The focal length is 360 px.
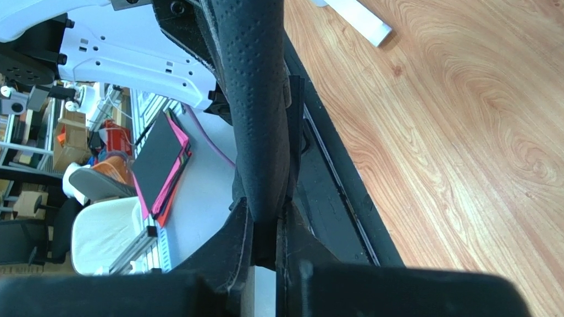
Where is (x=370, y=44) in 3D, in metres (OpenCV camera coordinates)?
(0.127, -0.164, 0.517)

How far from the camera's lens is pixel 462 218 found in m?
0.381

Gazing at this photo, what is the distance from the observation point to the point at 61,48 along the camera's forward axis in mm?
407

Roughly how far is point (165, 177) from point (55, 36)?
0.482 metres

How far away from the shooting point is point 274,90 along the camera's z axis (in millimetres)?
84

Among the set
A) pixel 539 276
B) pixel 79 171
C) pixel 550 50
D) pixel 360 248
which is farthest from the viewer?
pixel 79 171

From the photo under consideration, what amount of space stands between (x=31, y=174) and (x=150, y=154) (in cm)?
395.5

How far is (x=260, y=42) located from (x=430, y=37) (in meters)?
0.442

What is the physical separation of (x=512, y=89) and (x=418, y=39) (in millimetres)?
135

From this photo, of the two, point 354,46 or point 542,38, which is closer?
point 542,38

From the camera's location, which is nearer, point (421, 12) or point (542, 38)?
point (542, 38)

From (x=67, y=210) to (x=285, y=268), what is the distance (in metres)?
3.970

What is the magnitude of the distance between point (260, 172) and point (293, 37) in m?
0.588

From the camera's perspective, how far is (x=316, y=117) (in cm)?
56.4

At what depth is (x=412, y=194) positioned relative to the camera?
0.426 meters

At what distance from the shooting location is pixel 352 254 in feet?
1.517

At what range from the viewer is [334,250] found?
482 mm

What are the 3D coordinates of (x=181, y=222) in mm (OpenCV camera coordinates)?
(-231, 147, 797)

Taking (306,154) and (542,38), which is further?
(306,154)

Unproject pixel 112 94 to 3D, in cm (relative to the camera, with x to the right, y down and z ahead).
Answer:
(-65.8, -24.8, 134.3)

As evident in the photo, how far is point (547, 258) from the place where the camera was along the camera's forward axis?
12.74 inches

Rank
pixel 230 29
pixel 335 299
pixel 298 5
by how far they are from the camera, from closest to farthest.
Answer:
1. pixel 335 299
2. pixel 230 29
3. pixel 298 5

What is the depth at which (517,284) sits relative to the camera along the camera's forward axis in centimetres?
33.5
